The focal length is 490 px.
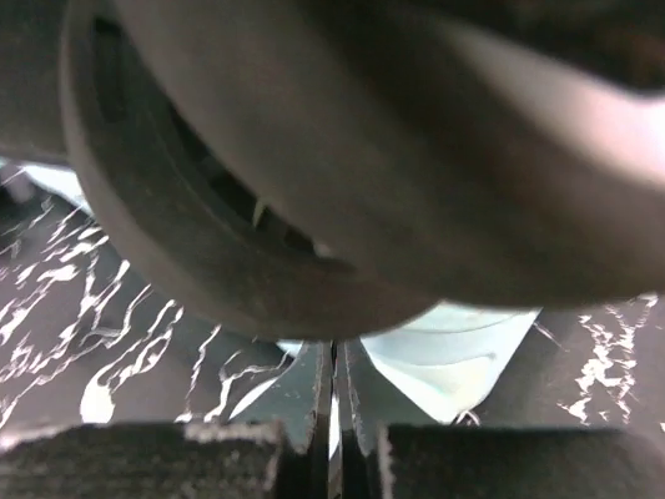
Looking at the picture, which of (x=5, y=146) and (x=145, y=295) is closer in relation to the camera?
(x=5, y=146)

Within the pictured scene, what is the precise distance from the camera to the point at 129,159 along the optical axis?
6.5 cm

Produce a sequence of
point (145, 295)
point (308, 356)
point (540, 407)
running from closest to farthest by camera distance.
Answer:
point (308, 356), point (540, 407), point (145, 295)

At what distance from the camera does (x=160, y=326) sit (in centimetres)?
27.1

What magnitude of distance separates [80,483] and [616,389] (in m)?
0.247

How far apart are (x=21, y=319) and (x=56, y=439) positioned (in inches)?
11.83

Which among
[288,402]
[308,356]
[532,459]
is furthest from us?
[308,356]

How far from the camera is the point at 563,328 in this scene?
0.804 feet

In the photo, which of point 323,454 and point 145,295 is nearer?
point 323,454

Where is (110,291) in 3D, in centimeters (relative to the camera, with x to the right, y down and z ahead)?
(-13.3, 2.5, 29.2)

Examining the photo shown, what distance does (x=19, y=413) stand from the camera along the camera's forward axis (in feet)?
0.799

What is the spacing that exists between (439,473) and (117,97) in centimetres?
5.9

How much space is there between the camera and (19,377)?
258 millimetres

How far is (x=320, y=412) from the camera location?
8.0 cm

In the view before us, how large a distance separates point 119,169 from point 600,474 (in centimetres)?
6.2

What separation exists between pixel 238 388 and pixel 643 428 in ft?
0.613

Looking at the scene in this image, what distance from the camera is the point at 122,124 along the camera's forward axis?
0.065 meters

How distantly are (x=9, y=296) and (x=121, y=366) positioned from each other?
0.100 meters

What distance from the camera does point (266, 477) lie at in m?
0.037

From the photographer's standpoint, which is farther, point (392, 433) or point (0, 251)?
point (0, 251)

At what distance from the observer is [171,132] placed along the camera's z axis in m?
0.066

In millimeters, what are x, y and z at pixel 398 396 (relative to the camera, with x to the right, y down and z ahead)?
(12, 27, 88)

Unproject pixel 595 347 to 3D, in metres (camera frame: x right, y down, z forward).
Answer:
(0.130, 0.048, 0.236)
